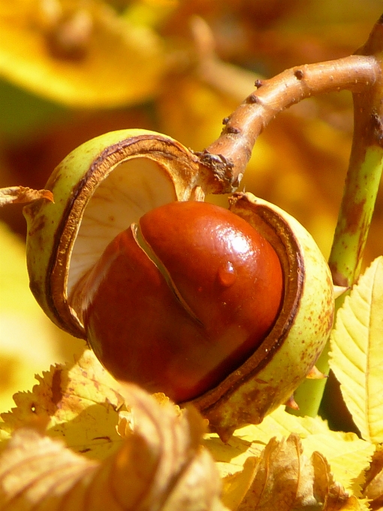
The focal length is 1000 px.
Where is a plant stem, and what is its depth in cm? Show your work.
Pixel: (274, 104)
Opposite edges: (202, 164), (372, 56)
Span in the image = √((372 - 202)² + (164 - 56)²) = 201 px
True span ≈ 3.3 cm
Depth = focal length × true span / span in the image = 1000 × 3.3 / 201 = 16.4 cm
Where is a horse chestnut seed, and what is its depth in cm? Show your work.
Pixel: (182, 299)
Opposite edges: (101, 362), (260, 236)
Span in the image = √((260 - 101)² + (362 - 236)²) = 203 px
True span ≈ 3.1 cm
Depth = focal length × true span / span in the image = 1000 × 3.1 / 203 = 15.3 cm
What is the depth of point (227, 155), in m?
0.16
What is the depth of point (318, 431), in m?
0.17
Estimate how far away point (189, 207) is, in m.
0.16
